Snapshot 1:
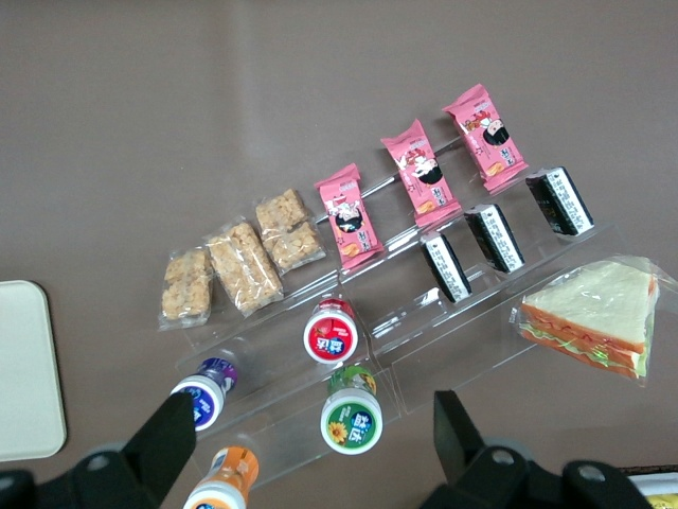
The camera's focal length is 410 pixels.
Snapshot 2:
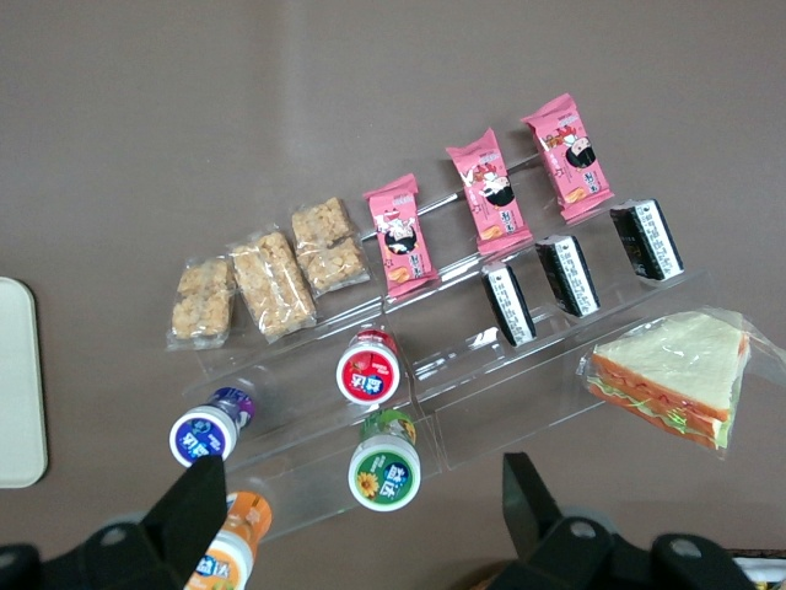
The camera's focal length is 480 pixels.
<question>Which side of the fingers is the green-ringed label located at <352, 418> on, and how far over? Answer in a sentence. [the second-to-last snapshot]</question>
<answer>The arm's lateral step to align the jaws with the green-ringed label located at <352, 418> is 0.016 m to the right.</answer>
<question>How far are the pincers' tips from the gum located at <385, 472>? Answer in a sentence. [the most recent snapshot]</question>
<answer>The straight-line distance between the gripper tips and the gum located at <385, 472> is 0.218 m.</answer>
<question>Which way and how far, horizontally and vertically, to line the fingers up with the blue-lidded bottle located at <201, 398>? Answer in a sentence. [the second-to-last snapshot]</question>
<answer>Pointing the fingers straight at the blue-lidded bottle located at <201, 398> calls for a shift of 0.140 m to the left and 0.130 m down.</answer>
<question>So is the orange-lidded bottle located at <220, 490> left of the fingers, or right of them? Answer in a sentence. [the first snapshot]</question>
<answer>To line up with the orange-lidded bottle located at <220, 490>, the gripper must shift left.</answer>
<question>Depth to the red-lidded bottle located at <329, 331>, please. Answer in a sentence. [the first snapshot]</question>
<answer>The red-lidded bottle located at <329, 331> has a depth from the camera of 0.416 m.</answer>
